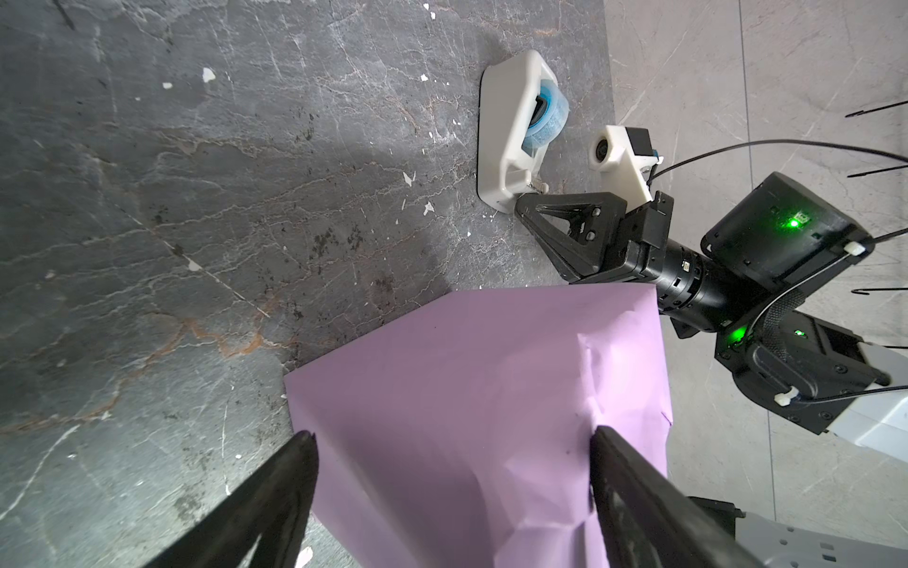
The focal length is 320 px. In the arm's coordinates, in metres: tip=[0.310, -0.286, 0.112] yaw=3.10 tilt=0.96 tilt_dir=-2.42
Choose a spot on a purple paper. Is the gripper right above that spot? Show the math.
Purple paper: pixel (452, 411)
Where the gripper would land: (450, 452)
Gap right in the image ≈ -0.006 m
Gap up in the image ≈ 0.014 m
Image right, in the arm's axes = (cos(yaw), sin(yaw)) = (cos(3.10), sin(3.10)) = (-0.999, 0.042)
Image up, in the arm's axes = (-sin(yaw), cos(yaw)) = (-0.042, -0.999)
Move = gap right × image right + gap up × image up = -0.006 × (-0.999, 0.042) + 0.014 × (-0.042, -0.999) = (0.005, -0.014) m
Target = tip + move = (0.310, -0.286) + (0.005, -0.014) = (0.315, -0.300) m
Length of the move = √(0.005² + (-0.014)²) = 0.015 m
Lined up (within 0.02 m)? 0.015 < 0.02, so yes
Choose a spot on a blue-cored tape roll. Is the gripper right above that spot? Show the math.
Blue-cored tape roll: pixel (550, 117)
Where the gripper would land: (450, 452)
Gap right in the image ≈ 0.154 m
Gap up in the image ≈ 0.187 m
Image right, in the arm's axes = (cos(yaw), sin(yaw)) = (cos(3.10), sin(3.10)) = (-0.999, 0.042)
Image up, in the arm's axes = (-sin(yaw), cos(yaw)) = (-0.042, -0.999)
Move = gap right × image right + gap up × image up = 0.154 × (-0.999, 0.042) + 0.187 × (-0.042, -0.999) = (-0.162, -0.180) m
Target = tip + move = (0.310, -0.286) + (-0.162, -0.180) = (0.148, -0.466) m
Length of the move = √((-0.162)² + (-0.180)²) = 0.242 m
Lined up (within 0.02 m)? 0.242 ≥ 0.02, so no
